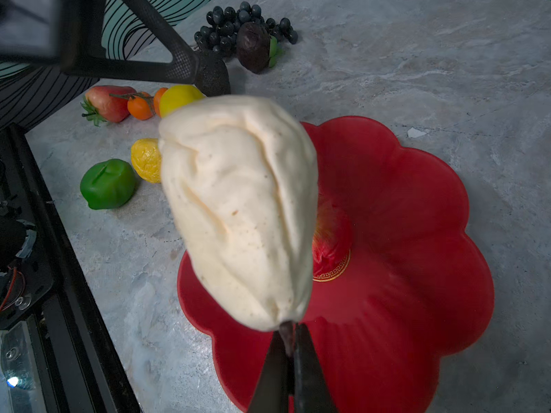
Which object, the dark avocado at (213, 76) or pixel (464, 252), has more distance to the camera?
The dark avocado at (213, 76) lies farther out.
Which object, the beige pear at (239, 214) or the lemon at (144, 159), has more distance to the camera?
The lemon lies farther out.
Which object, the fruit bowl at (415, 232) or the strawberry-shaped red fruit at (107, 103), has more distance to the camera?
The strawberry-shaped red fruit lies farther out.
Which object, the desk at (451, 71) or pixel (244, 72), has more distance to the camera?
Pixel (244, 72) lies farther out.
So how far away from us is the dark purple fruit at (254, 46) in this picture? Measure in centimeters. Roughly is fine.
The camera is 35cm from the dark purple fruit at (254, 46).
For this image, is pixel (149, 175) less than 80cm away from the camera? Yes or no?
yes
